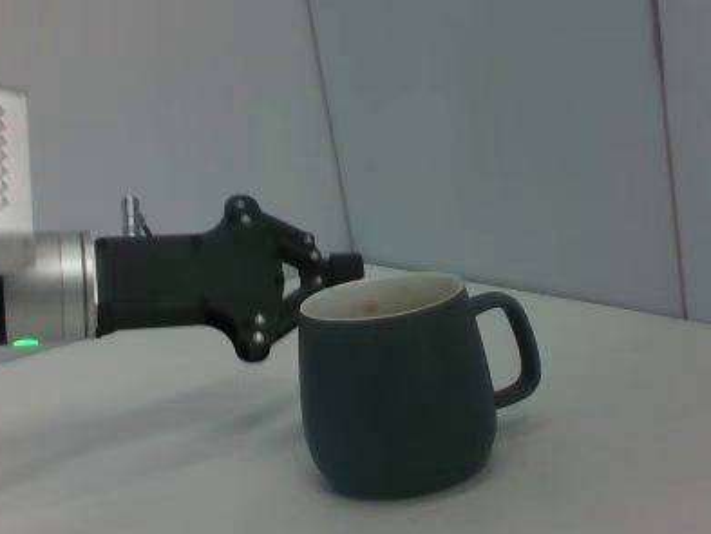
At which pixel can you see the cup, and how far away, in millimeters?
(395, 404), 496 millimeters

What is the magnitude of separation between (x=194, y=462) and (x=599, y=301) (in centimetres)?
31.7

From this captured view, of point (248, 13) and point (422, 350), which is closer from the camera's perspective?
point (422, 350)

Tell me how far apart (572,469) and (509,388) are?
0.249 feet

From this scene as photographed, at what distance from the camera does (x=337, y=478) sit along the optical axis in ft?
1.693

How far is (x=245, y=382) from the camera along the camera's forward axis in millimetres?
712

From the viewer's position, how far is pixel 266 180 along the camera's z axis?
99.8 cm

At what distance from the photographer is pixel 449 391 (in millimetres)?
504

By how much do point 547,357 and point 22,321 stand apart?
1.014 feet

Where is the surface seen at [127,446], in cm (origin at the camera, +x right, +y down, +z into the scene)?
(-13.0, 10.3, 63.0)

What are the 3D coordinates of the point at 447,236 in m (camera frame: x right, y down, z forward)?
(0.076, -0.025, 0.898)

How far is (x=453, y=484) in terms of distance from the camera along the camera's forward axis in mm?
508

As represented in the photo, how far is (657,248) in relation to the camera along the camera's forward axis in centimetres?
70.2

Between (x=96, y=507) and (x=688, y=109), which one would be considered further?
(x=688, y=109)

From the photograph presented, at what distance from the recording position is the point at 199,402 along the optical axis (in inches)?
27.10

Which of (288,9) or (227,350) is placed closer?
(227,350)

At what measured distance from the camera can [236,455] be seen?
59.1cm

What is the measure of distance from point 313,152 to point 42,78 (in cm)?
25.3
